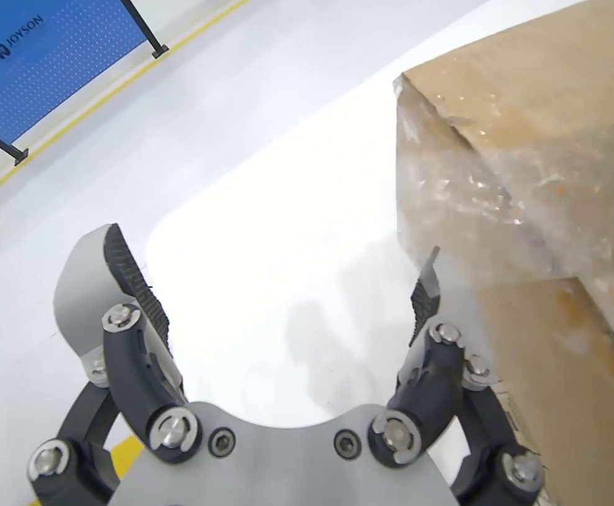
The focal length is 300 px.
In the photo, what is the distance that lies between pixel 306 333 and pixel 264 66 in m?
1.82

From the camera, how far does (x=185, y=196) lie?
136.2 cm

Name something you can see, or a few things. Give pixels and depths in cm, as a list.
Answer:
- box [580,86]: 10.8 cm

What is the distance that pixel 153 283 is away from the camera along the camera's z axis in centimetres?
33.0

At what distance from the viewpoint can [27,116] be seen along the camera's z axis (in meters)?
1.92

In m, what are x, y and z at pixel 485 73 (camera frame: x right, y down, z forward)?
(0.074, -0.074, 0.121)

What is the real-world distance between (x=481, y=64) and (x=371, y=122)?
242 mm

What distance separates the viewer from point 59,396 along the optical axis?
107.9 centimetres

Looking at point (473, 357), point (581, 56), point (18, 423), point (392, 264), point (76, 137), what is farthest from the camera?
point (76, 137)

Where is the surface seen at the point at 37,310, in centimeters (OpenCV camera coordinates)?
(-130.5, 28.5, 130.4)

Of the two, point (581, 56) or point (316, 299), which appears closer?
point (581, 56)

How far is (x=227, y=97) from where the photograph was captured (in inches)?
63.70

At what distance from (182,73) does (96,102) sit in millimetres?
795

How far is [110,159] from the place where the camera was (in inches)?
65.74

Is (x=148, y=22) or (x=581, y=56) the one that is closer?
(x=581, y=56)

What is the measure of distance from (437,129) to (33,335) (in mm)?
1783

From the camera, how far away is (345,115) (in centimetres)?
37.1

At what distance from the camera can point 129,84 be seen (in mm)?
2026
